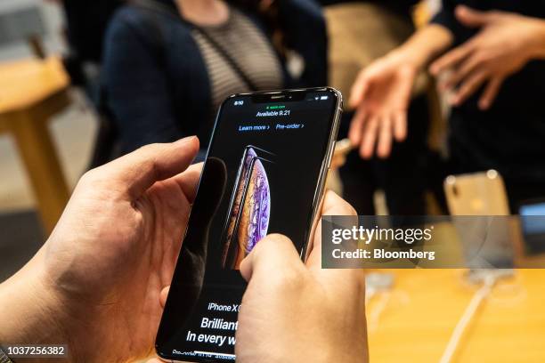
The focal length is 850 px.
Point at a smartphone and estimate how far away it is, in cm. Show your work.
Position in the image: (481, 218)
Edges: (468, 173), (494, 267)
Size in the image = sqrt((494 - 468)^2 + (267 - 173)^2) = 98 px
True size: about 12.9 cm
Distance = focal length * true size / size in the image = 850 * 12.9 / 98 = 111.9 cm
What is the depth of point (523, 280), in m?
1.230
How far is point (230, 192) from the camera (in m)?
1.076
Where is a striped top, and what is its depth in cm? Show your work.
Position in the image: (241, 54)
Edges: (214, 26), (264, 90)
Size in the image = sqrt((264 - 214)^2 + (90 - 26)^2) = 81 px
True size: about 16.5 cm
Distance = focal length * true size / size in the image = 850 * 16.5 / 81 = 173.1 cm
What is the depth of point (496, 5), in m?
1.608
